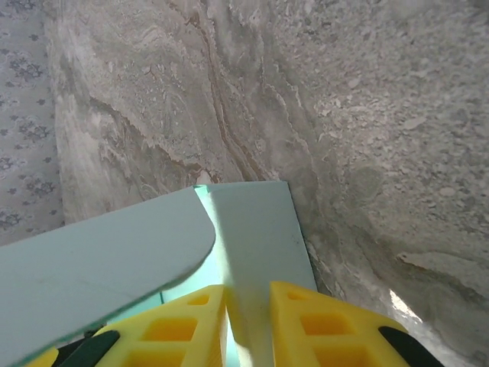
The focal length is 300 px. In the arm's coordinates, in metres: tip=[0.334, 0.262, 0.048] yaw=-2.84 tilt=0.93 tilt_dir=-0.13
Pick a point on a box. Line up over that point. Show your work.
Box: at (256, 229)
Going straight down, the gripper lands at: (248, 296)
Offset right in the image ≈ -0.006 m (as if seen from straight overhead; perspective puts the point's pixel right of the landing spot)
Offset up in the image ≈ 0.019 m
Image right, in the arm's axes = (cos(yaw), sin(yaw)) = (cos(-2.84), sin(-2.84)) = (-0.955, -0.297)
Image up, in the arm's axes = (-sin(yaw), cos(yaw)) = (0.297, -0.955)
Move = offset right × image right + offset up × image up = -0.006 × (-0.955, -0.297) + 0.019 × (0.297, -0.955) = (0.011, -0.016) m
New position = tip + move = (0.334, 0.262) + (0.011, -0.016) = (0.345, 0.246) m
Distance to move = √(0.011² + (-0.016)²) = 0.019 m
Lined up to begin with (within 0.02 m)? 0.019 < 0.02, so yes
